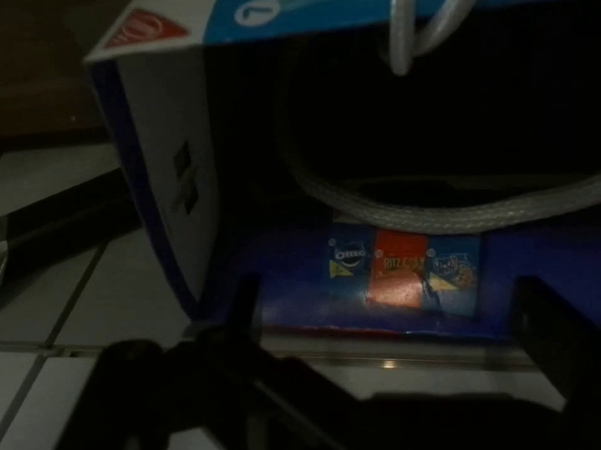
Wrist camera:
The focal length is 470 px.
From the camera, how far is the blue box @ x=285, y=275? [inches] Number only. 10.3
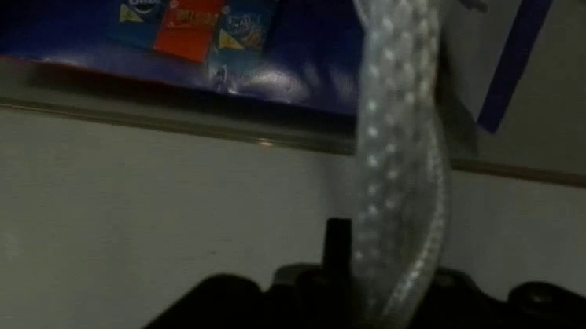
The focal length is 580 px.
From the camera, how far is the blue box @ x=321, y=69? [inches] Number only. 11.4
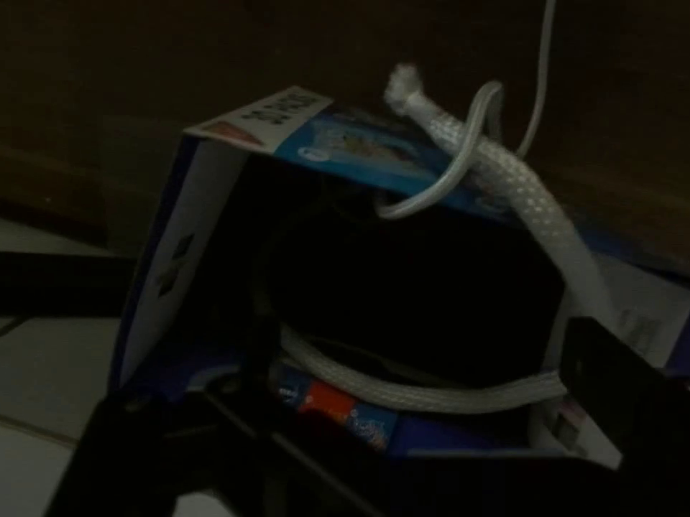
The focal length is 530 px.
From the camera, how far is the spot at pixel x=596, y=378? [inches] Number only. 5.6
